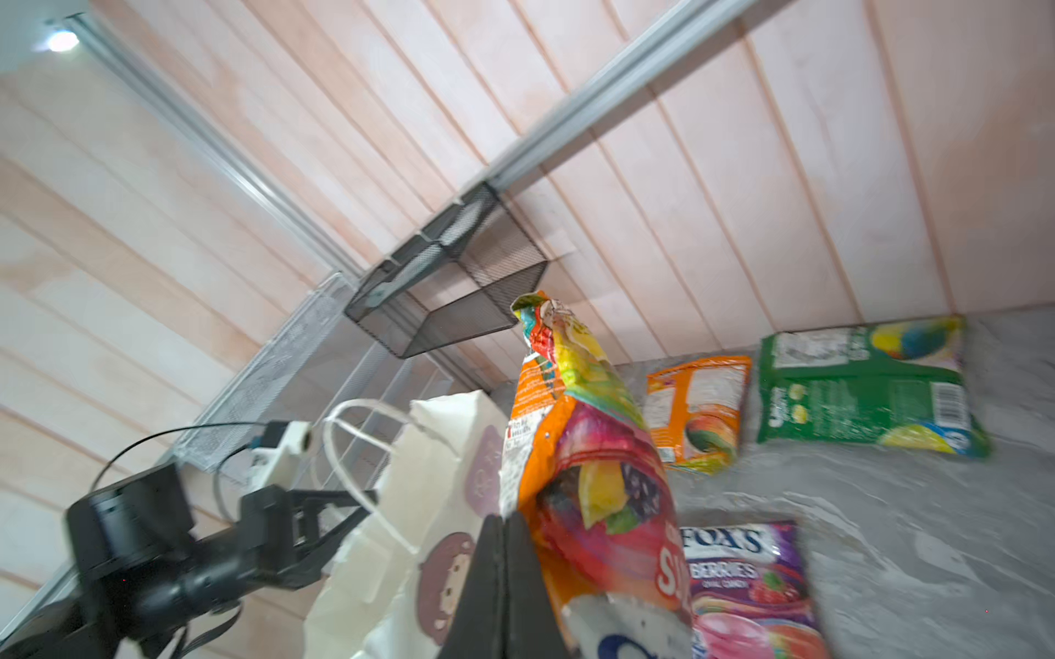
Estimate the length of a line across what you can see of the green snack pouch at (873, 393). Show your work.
Physical size ≈ 11.6 cm
Opposite edges: (873, 443), (875, 325)
Apparent size = √((875 − 873)² + (443 − 325)²) = 118 px
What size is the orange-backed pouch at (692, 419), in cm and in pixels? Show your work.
Physical size ≈ 14.3 cm
Opposite edges: (685, 468), (701, 359)
Apparent size = √((701 − 685)² + (468 − 359)²) = 110 px
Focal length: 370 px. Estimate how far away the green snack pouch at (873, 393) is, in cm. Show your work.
Depth = focal length × physical size / apparent size = 370 × 11.6 / 118 = 36.4 cm
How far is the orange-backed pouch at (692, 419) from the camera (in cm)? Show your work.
Depth = focal length × physical size / apparent size = 370 × 14.3 / 110 = 48.1 cm
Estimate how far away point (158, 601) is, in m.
0.298
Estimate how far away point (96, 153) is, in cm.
61.3
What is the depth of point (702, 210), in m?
0.415
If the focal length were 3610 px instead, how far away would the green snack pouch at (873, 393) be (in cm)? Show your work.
Depth = focal length × physical size / apparent size = 3610 × 11.6 / 118 = 354.9 cm
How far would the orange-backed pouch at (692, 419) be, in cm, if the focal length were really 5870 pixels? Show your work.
Depth = focal length × physical size / apparent size = 5870 × 14.3 / 110 = 763.1 cm
